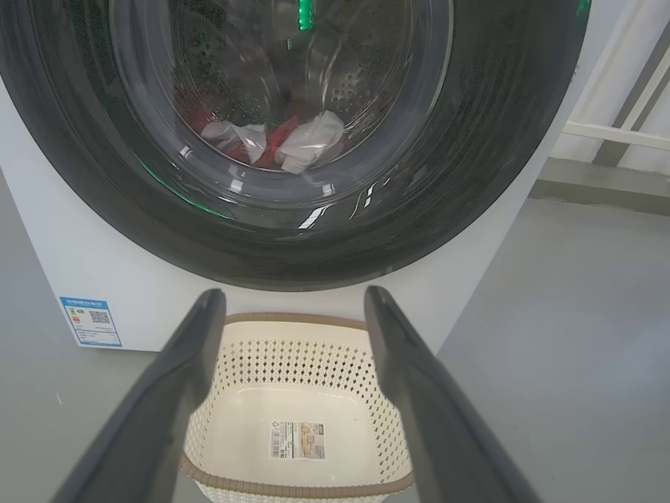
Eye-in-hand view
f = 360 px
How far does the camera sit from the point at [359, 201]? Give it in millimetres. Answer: 388 millimetres
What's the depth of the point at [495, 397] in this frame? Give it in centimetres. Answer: 64 centimetres
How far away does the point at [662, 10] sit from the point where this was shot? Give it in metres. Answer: 1.25 metres
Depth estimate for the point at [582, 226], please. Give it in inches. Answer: 50 inches
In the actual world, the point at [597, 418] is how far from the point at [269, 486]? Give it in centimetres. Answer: 61 centimetres
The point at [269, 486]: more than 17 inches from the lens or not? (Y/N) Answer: N
